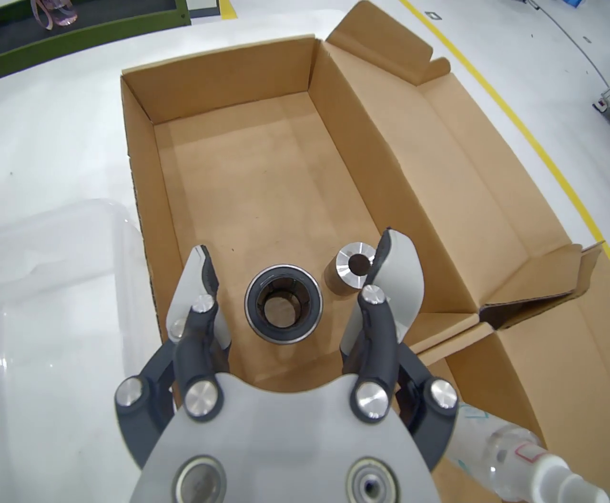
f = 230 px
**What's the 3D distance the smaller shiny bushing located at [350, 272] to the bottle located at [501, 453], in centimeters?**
Roughly 13.2cm.

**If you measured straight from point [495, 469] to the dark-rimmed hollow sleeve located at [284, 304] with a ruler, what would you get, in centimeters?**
Roughly 17.2cm.

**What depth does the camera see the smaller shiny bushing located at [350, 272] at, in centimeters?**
Roughly 17.6cm.

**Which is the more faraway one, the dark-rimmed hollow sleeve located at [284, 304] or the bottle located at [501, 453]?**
The dark-rimmed hollow sleeve.

